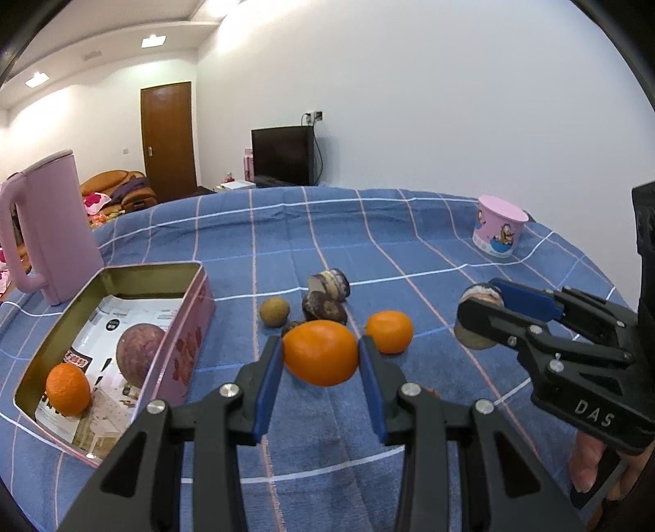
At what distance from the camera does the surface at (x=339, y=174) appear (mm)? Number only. 1534
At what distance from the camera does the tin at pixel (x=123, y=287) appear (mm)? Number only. 231
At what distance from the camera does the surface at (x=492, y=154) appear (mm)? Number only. 771
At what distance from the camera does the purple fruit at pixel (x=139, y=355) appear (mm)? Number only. 131
